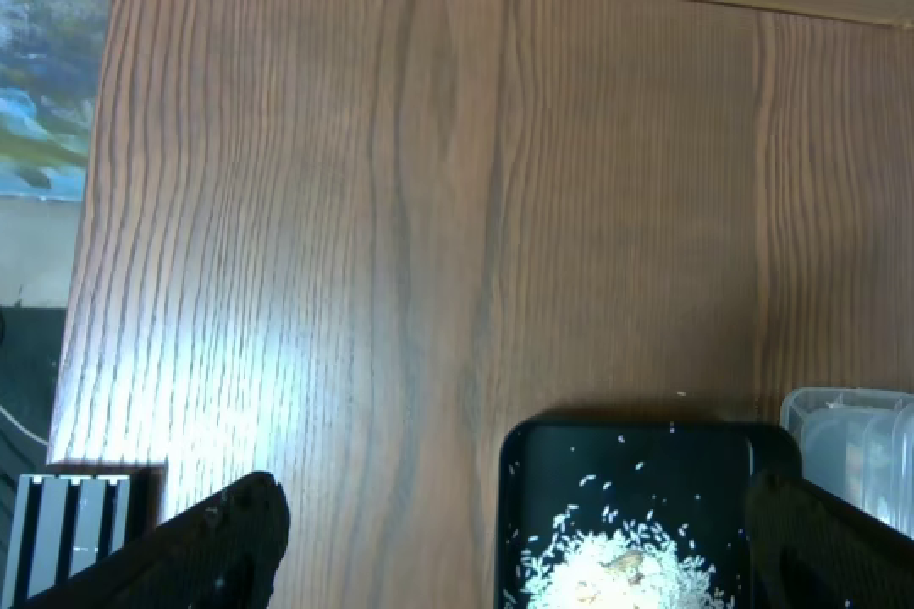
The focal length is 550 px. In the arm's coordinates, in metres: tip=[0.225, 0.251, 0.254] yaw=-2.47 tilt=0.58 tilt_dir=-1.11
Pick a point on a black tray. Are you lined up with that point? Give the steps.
Black tray: pixel (701, 459)
Where the gripper would land: (452, 402)
Offset right in the image ≈ 0.168 m
Offset up in the image ≈ -0.038 m
Image right, in the arm's axes = (cos(yaw), sin(yaw)) = (cos(-2.47), sin(-2.47)) = (-0.783, -0.622)
Image up, in the arm's axes = (-sin(yaw), cos(yaw)) = (0.622, -0.783)
Move = offset right × image right + offset up × image up = 0.168 × (-0.783, -0.622) + (-0.038) × (0.622, -0.783) = (-0.155, -0.075) m
Goal = tip + move = (0.225, 0.251) + (-0.155, -0.075) = (0.070, 0.176) m
Distance to move = √((-0.155)² + (-0.075)²) = 0.172 m
Lined up (within 0.02 m)? 0.172 ≥ 0.02, so no
